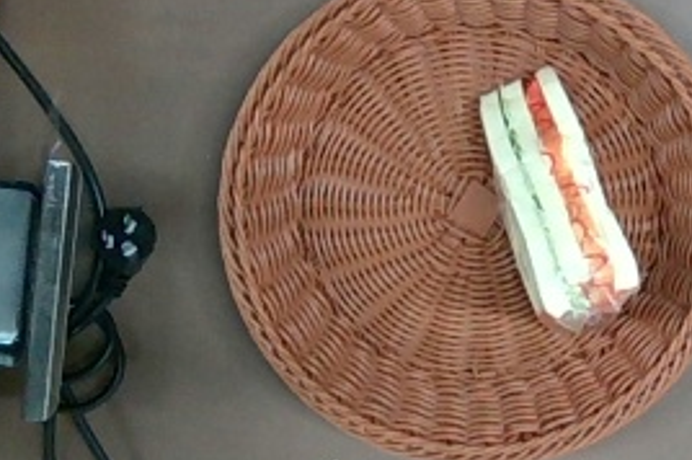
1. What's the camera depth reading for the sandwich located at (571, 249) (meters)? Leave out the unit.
0.497
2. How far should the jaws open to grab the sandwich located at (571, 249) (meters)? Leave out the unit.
0.054
